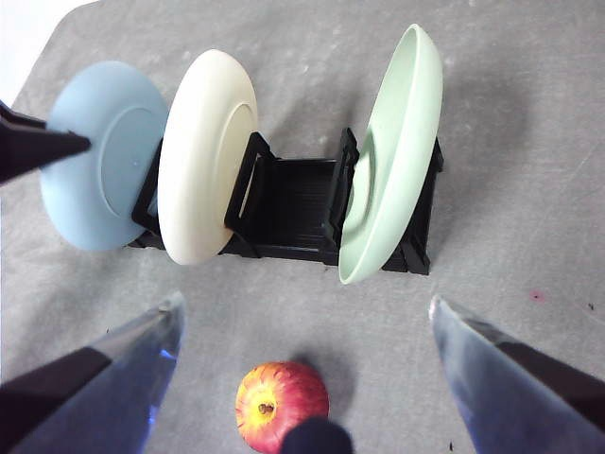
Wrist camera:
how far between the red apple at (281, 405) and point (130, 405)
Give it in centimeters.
24.2
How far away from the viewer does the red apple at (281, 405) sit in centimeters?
32.1
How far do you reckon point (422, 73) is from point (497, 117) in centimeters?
20.5
